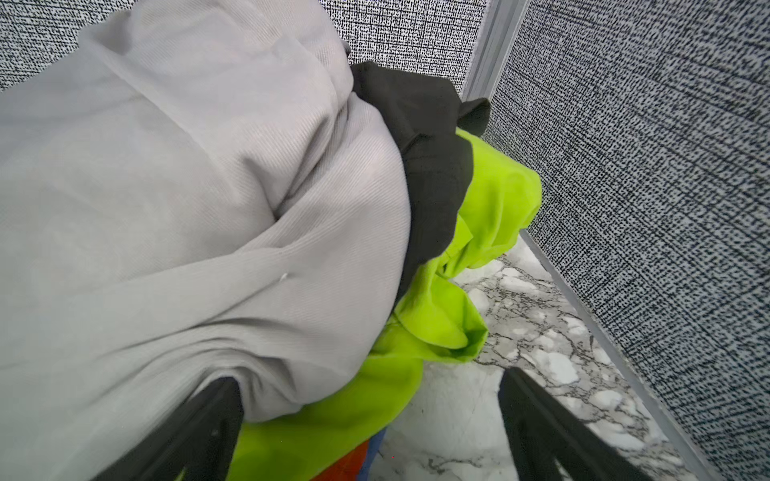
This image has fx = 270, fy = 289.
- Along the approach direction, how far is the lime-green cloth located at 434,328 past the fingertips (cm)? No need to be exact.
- approx. 4 centimetres
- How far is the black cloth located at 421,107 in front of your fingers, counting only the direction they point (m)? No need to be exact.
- approx. 0.09 metres
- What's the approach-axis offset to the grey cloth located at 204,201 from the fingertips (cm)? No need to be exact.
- approx. 2 centimetres
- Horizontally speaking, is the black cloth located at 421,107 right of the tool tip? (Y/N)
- Y
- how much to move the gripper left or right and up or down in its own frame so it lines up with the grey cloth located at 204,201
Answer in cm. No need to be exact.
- 5 centimetres left, 6 centimetres up
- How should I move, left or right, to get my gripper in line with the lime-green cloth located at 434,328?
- right
